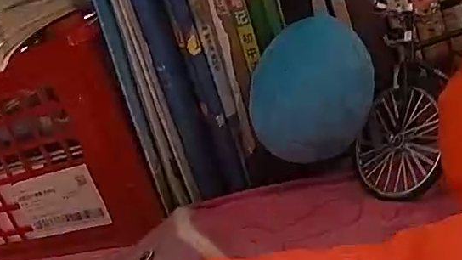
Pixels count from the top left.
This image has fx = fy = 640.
Would the blue ball make it through a 3 cm-wide passage? (Y/N)
N
Quick one: the blue ball or the red crate at 19,162, which is farther out from the camera?
The red crate
